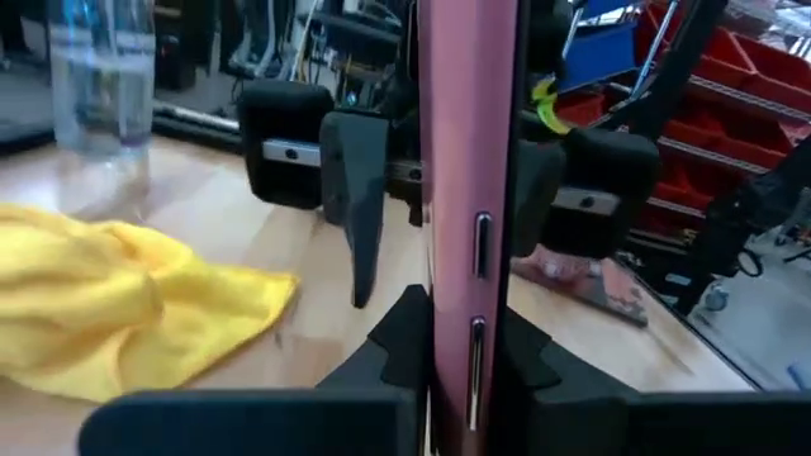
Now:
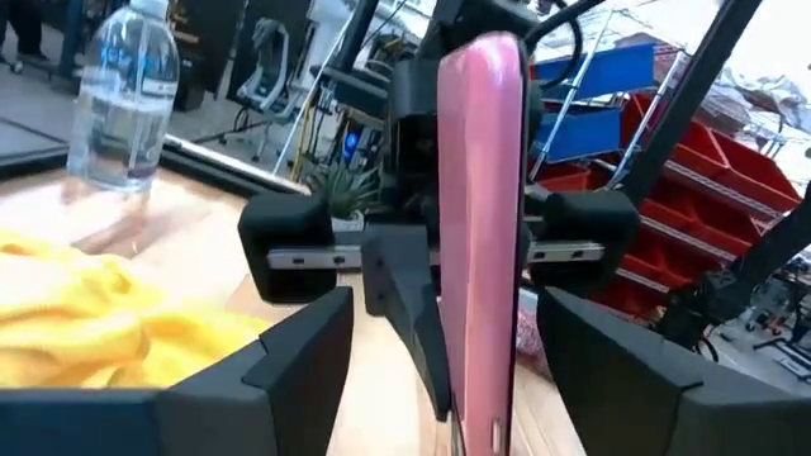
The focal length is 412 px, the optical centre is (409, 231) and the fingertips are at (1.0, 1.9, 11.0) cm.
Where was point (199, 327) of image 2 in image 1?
[214, 283]
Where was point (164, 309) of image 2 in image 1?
[173, 268]
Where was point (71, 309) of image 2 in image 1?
[68, 274]
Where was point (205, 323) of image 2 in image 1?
[221, 279]
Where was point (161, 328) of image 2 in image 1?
[173, 287]
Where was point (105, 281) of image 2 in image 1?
[104, 244]
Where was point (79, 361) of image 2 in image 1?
[87, 326]
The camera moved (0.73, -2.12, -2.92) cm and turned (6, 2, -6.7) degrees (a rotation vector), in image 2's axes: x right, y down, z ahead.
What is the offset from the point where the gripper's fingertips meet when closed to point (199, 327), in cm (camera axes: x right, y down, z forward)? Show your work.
Match in image 1: (214, 283)
Lens distortion: small
Corrected for the turn = (214, 283) rotated by (-6, -2, 6.7) degrees = (185, 304)
Shift in y = 304 - 327 = -23 px
Pixels from centre = 304 - 231 = 73 px
Depth = (focal length * move down - pixels from centre * move ahead) / shift = (412 * (-2.12) - 73 * (-2.92)) / (-23) = (-873.44 - (-213.16)) / (-23) = -660.28 / (-23) = 28.7 cm
Right of the camera ~ -14.8 cm
Down from the camera ~ 6.7 cm
From the fingertips = (right, down, depth) - fingertips = (-14.8, 6.7, 28.7) - (1.0, 1.9, 11.0) = (-15.8, 4.8, 17.7) cm
Between the fingers? no
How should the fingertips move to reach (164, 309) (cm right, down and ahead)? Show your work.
Match in image 1: (173, 268)
Lens distortion: small
Corrected for the turn = (173, 268) rotated by (-6, -2, 6.7) degrees = (145, 283)
Shift in y = 283 - 309 = -26 px
Pixels from centre = 283 - 231 = 52 px
Depth = (focal length * move down - pixels from centre * move ahead) / shift = (412 * (-2.12) - 52 * (-2.92)) / (-26) = (-873.44 - (-151.84)) / (-26) = -721.6 / (-26) = 27.8 cm
Right of the camera ~ -16.8 cm
Down from the camera ~ 5.3 cm
From the fingertips = (right, down, depth) - fingertips = (-16.8, 5.3, 27.8) - (1.0, 1.9, 11.0) = (-17.8, 3.4, 16.8) cm
Between the fingers? no
